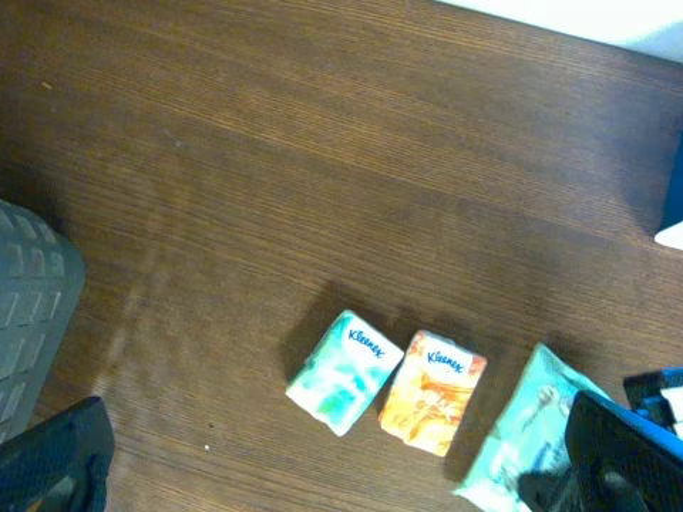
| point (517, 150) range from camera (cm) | 36.4 |
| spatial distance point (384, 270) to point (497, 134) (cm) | 14.1 |
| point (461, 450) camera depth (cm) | 34.8 |
